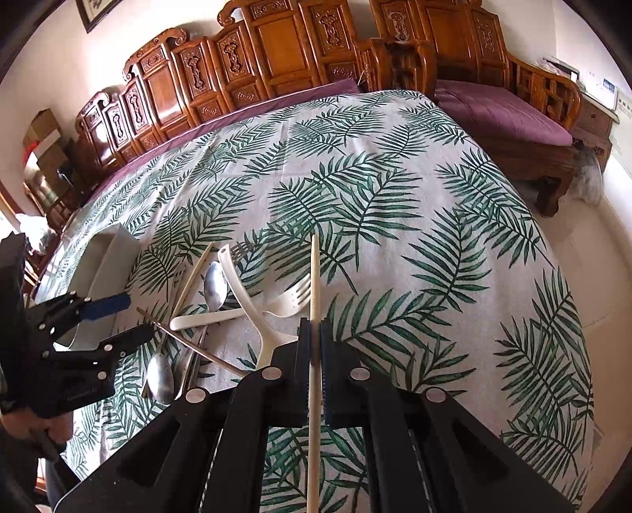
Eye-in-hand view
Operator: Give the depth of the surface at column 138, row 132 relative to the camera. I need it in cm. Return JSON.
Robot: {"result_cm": 104.2}
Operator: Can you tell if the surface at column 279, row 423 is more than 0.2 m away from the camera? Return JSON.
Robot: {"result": false}
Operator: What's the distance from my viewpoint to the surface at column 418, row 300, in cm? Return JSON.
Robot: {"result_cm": 17.5}
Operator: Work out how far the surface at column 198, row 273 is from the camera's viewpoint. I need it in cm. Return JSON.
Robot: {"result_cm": 24.6}
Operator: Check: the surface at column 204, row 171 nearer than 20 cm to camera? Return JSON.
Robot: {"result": false}
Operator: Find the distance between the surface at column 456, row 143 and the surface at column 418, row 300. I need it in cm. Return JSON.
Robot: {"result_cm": 26.7}
